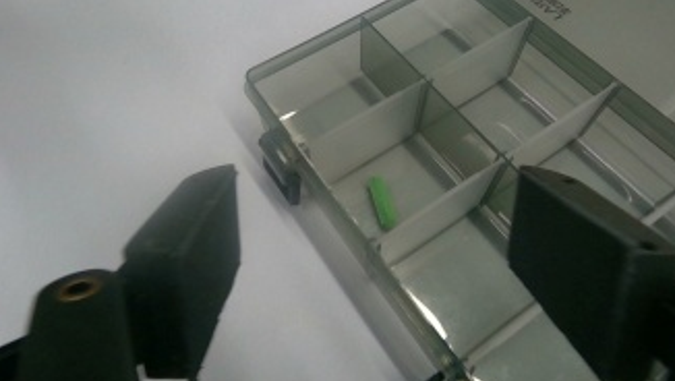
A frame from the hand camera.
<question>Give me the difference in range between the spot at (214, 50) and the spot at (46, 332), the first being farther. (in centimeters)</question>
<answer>20.2cm</answer>
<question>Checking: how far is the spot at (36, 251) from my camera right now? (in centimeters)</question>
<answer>20.9cm</answer>
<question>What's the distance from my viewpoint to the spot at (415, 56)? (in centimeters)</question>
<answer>25.1cm</answer>
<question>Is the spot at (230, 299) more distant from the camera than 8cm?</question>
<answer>yes</answer>
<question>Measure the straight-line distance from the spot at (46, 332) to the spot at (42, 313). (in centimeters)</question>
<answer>0.4cm</answer>
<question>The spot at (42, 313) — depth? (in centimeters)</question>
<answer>6.1cm</answer>
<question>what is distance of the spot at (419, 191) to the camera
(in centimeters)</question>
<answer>21.4cm</answer>
